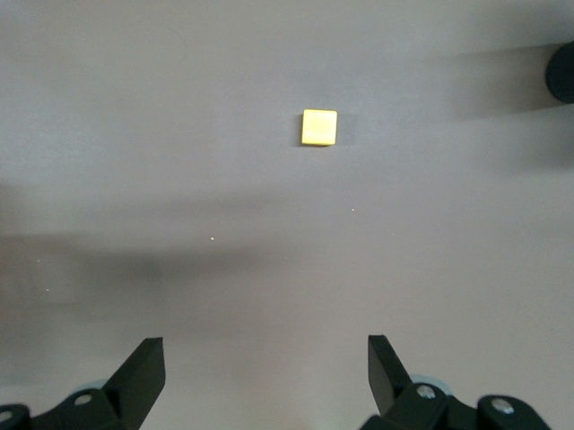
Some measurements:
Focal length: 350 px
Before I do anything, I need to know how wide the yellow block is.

50 millimetres

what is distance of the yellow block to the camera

517 millimetres

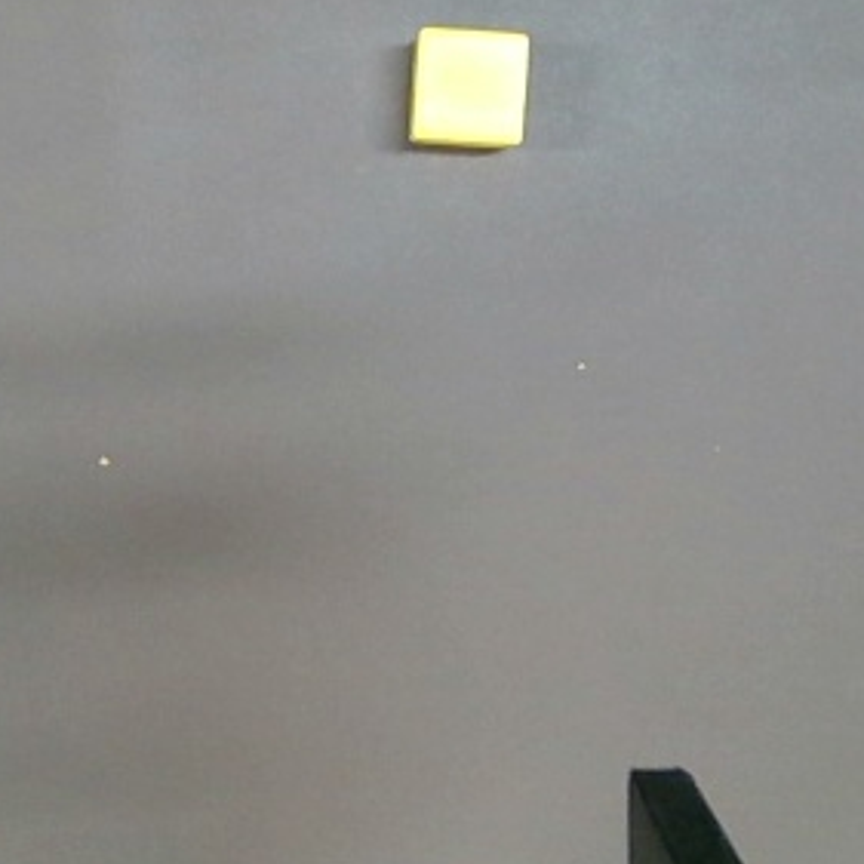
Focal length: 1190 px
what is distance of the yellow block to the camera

528 millimetres

